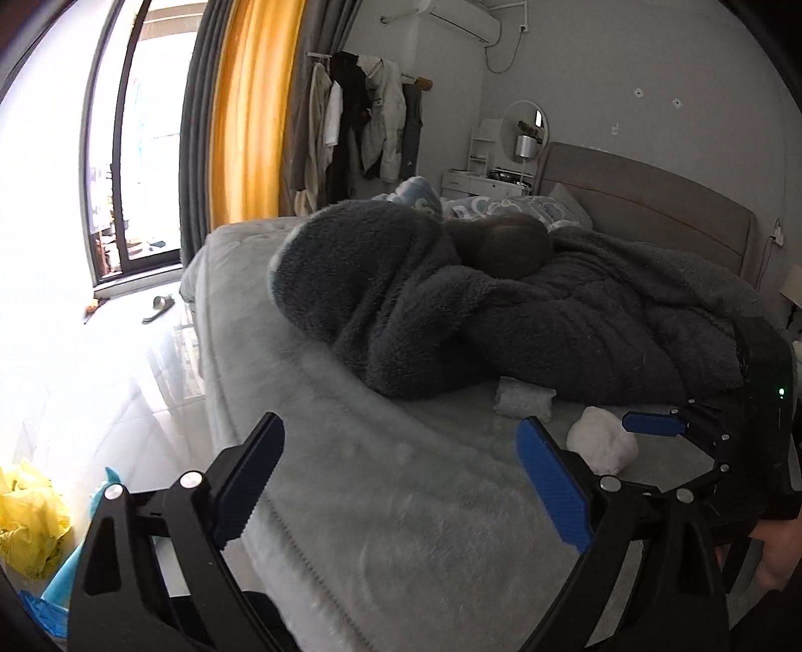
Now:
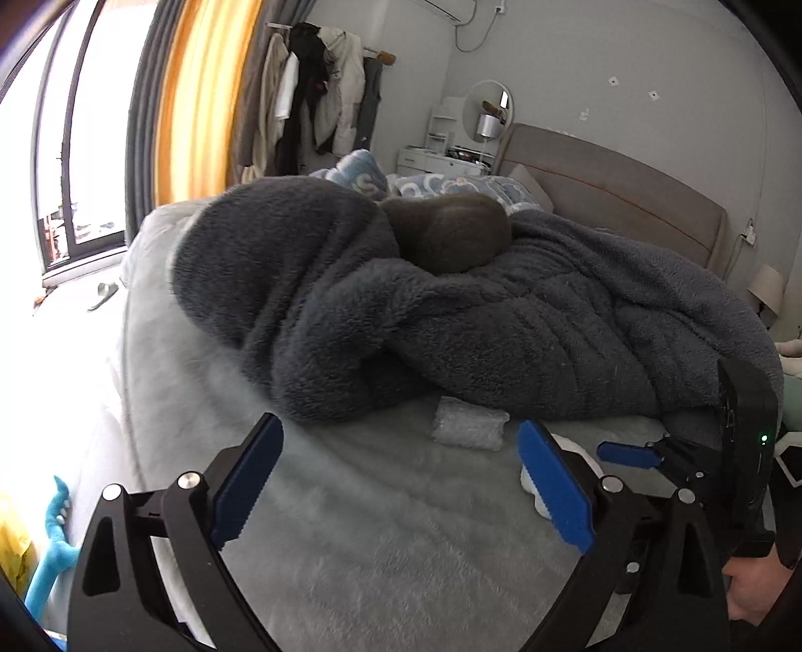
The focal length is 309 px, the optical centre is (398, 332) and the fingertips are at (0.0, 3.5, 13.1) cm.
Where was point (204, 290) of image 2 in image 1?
[308, 287]
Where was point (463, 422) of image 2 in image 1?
[519, 395]
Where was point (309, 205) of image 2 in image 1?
[394, 223]
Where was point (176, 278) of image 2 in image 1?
[280, 278]
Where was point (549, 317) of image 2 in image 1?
[586, 314]
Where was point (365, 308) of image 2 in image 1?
[446, 298]
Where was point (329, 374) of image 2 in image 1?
[419, 349]
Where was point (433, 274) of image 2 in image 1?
[494, 277]
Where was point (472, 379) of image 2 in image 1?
[526, 358]
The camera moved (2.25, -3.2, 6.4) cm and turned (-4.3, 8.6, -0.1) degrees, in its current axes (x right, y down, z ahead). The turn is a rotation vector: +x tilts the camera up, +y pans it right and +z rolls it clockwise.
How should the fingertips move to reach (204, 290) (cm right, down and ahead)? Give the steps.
Same point in image 1: (308, 287)
Lens distortion: too large to triangulate
Depth by eye ≈ 21.0 cm
Right of the camera ≈ -15.4 cm
Down from the camera ≈ -3.4 cm
Offset = (right, down, depth) − fingertips = (-15.4, -3.4, 21.0) − (0.0, 3.5, 13.1) = (-15.4, -6.9, 7.9) cm
Between the fingers? no
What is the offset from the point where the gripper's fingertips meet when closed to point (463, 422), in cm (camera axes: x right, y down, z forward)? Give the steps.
Same point in image 1: (519, 395)
Lens distortion: small
With the camera's turn undone = (519, 395) rotated by (4.3, -8.6, 0.1) degrees = (467, 369)
Shift in y = 369 − 422 = -53 px
Pixels from centre = 369 − 332 = 37 px
Depth = (focal length × move down − pixels from centre × move ahead) ÷ shift = (309 × (-3.2) − 37 × 6.4) ÷ (-53) = (-988.8 − 236.8) ÷ (-53) = -1225.6 ÷ (-53) = 23.1 cm
Right of the camera ≈ 5.1 cm
Down from the camera ≈ 7.1 cm
Offset = (right, down, depth) − fingertips = (5.1, 7.1, 23.1) − (0.0, 3.5, 13.1) = (5.1, 3.6, 10.0) cm
Between the fingers? no
